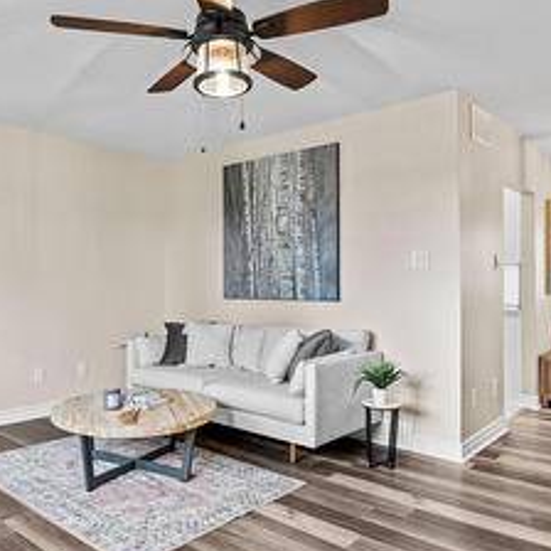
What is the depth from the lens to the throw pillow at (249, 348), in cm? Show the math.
Edge pixels: (246, 325), (246, 369)
Actual span parallel to the image plane ≈ 38.7 cm
Span in pixels = 369 - 325 = 44 px
Focal length ≈ 520 px
Distance = focal length × actual span / span in pixels = 520 × 38.7 / 44 = 457.4 cm
